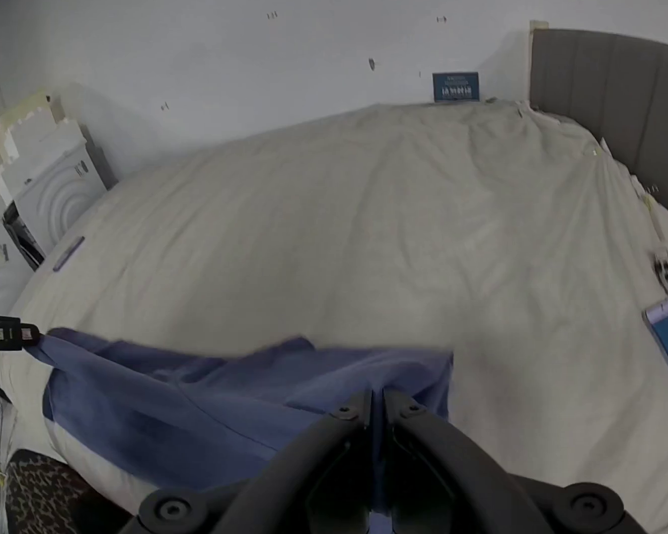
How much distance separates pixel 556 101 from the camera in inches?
21.62

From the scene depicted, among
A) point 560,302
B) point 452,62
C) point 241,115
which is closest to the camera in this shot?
point 560,302

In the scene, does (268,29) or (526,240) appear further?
(268,29)

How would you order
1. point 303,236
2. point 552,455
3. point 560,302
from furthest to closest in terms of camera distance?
point 303,236 → point 560,302 → point 552,455

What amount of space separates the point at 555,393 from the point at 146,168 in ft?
5.799

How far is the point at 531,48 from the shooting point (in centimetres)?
62.9

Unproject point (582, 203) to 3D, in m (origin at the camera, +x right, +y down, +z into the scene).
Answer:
(0.368, -0.099, 0.310)

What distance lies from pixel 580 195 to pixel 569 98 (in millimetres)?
430

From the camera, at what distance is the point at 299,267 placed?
38.6 centimetres

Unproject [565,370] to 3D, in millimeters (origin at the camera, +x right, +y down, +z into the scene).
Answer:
(208, 98, 191)

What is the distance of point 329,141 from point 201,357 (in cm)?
62.0

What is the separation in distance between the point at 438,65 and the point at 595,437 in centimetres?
115.5

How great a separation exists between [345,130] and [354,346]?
0.690 metres

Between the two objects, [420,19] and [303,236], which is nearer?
[303,236]

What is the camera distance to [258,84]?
101.0cm

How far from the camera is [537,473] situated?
14.4cm

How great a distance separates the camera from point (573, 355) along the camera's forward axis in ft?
0.646

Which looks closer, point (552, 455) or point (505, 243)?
point (552, 455)

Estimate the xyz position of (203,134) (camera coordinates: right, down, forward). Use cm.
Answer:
(-64.3, -61.9, 119.7)

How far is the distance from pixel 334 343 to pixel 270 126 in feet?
3.672

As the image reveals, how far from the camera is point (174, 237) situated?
21.75 inches

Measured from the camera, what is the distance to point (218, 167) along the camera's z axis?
0.816 meters

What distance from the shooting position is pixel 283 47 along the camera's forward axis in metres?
0.892
